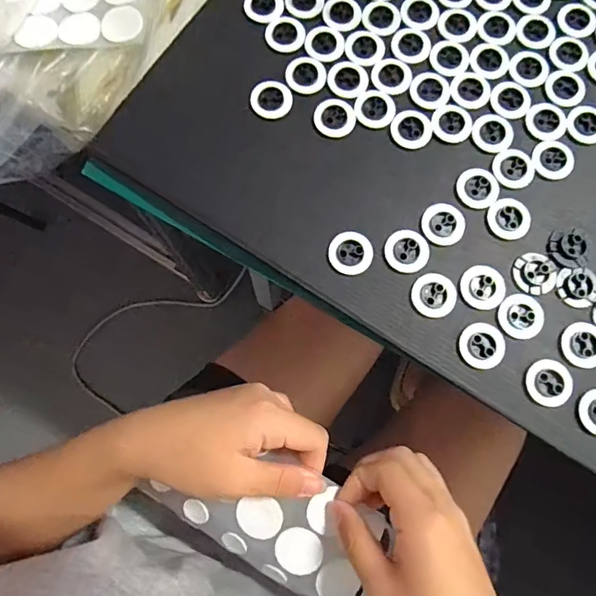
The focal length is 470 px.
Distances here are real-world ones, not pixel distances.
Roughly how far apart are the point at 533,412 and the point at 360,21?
29.1cm

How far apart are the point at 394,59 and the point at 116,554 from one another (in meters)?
0.354

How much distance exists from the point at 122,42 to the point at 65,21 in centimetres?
4.3

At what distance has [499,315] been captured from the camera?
0.980 feet

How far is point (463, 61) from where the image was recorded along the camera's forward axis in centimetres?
33.2

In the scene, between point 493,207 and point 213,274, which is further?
point 213,274

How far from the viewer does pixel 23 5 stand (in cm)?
31.9

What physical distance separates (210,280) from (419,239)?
2.503 feet

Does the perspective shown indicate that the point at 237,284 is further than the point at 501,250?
Yes

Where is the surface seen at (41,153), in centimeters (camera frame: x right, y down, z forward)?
(-17.9, -10.1, 32.6)

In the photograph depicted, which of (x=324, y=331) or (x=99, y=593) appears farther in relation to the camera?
(x=324, y=331)

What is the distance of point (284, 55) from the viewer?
1.077 ft

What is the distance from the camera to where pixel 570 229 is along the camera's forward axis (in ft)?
1.019

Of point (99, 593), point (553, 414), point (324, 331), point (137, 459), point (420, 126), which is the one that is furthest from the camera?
point (324, 331)

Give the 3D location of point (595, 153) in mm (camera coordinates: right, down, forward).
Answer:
(205, -100, 322)

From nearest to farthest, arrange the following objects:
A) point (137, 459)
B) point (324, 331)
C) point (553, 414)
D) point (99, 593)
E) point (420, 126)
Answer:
point (99, 593), point (137, 459), point (553, 414), point (420, 126), point (324, 331)

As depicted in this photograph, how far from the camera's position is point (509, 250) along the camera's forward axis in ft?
1.012

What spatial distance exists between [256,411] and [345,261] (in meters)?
0.110

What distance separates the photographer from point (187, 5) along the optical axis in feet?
1.114

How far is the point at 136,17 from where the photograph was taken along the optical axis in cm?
33.0

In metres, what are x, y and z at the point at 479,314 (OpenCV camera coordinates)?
(0.117, 0.011, 0.299)

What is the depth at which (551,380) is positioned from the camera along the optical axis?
0.289 meters

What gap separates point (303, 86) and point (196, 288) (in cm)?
73.4
